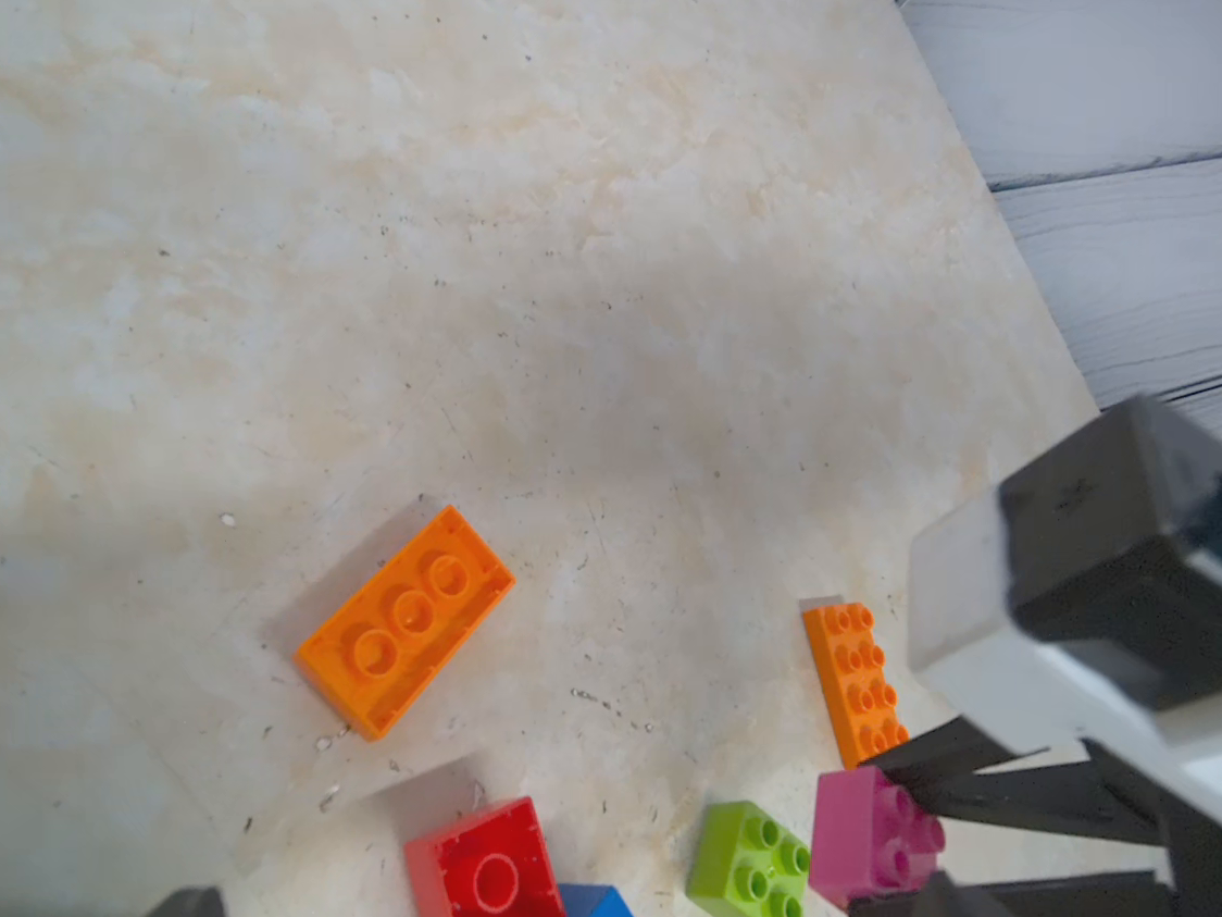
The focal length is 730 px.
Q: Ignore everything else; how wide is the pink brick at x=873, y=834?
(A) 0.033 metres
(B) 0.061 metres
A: (A)
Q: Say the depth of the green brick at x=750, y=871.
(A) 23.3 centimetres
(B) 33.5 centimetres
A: (A)
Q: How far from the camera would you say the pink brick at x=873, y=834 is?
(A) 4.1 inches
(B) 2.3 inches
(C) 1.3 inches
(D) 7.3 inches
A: (D)
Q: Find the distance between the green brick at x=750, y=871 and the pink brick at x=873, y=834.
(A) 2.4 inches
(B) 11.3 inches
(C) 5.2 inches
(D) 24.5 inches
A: (A)
